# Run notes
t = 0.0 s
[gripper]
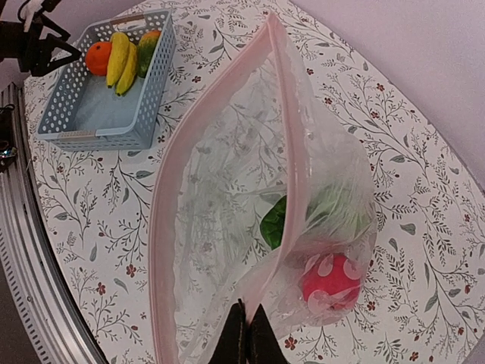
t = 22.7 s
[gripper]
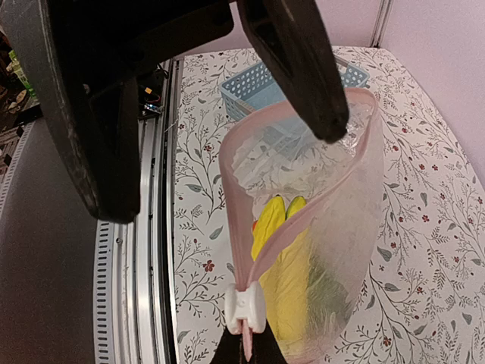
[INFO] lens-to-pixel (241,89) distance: 55 centimetres
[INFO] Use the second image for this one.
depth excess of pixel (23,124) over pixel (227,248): 22 centimetres
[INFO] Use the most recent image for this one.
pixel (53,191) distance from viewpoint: 48 centimetres
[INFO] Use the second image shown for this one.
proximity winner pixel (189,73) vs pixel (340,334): Pixel (340,334)
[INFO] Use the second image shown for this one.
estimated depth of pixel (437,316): 31 centimetres
